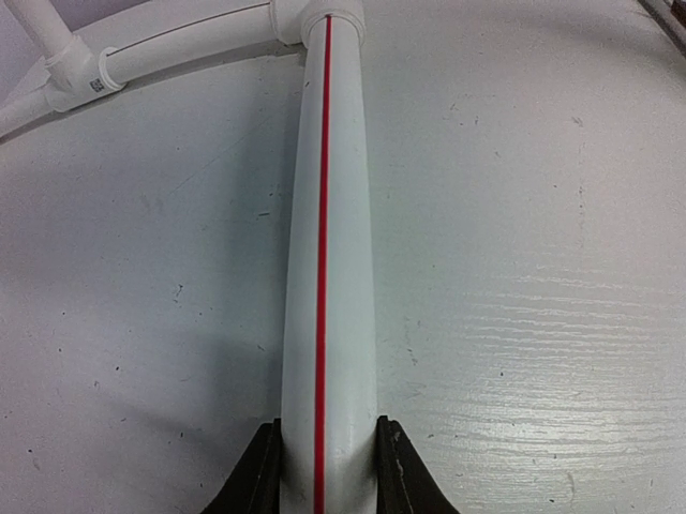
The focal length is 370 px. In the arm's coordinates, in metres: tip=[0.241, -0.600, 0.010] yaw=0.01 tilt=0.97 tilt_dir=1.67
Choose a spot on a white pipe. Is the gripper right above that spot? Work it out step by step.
White pipe: at (329, 339)
Going straight down, the gripper lands at: (335, 434)
Gap right in the image ~ 0.000 m
Gap up in the image ~ 0.023 m
Image right, in the arm's axes = (cos(yaw), sin(yaw)) = (cos(0.01), sin(0.01)) = (1.000, 0.010)
Image up, in the arm's axes = (-sin(yaw), cos(yaw)) = (-0.010, 1.000)
Move = gap right * image right + gap up * image up = 0.000 * (1.000, 0.010) + 0.023 * (-0.010, 1.000) = (0.000, 0.023) m
New position = tip + move = (0.241, -0.600) + (0.000, 0.023) = (0.241, -0.577) m
Distance to move = sqrt(0.000**2 + 0.023**2) = 0.023 m
Lined up (within 0.02 m)? 0.023 >= 0.02, so no
